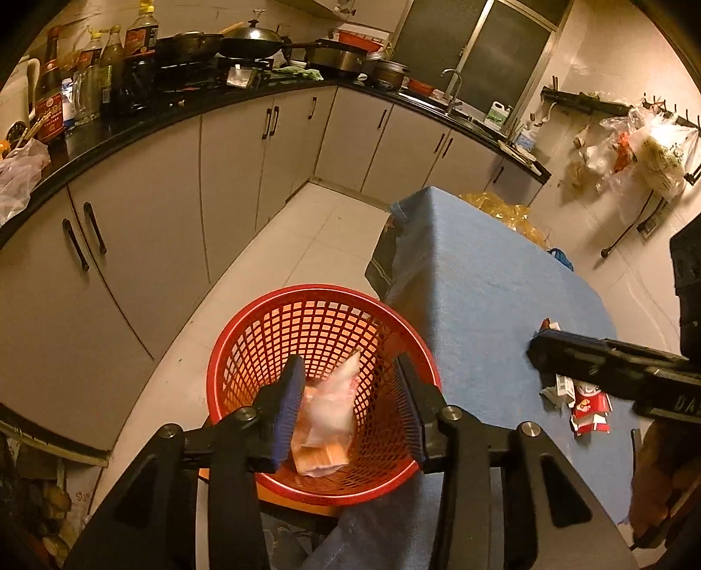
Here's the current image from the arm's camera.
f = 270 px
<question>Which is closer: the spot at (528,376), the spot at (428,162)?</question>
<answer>spot at (528,376)</answer>
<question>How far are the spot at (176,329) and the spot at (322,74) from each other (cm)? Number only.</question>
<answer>149.1</answer>
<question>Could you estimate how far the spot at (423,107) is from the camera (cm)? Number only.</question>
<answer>125.5</answer>
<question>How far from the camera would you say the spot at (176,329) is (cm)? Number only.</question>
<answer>83.8</answer>
